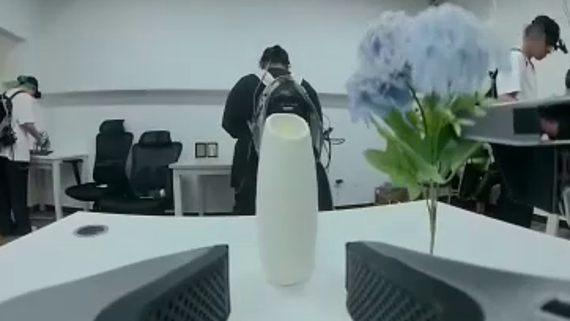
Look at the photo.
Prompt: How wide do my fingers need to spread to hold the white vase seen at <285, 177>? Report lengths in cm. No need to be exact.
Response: Approx. 6 centimeters

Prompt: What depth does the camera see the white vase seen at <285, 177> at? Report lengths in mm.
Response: Approx. 245 millimeters

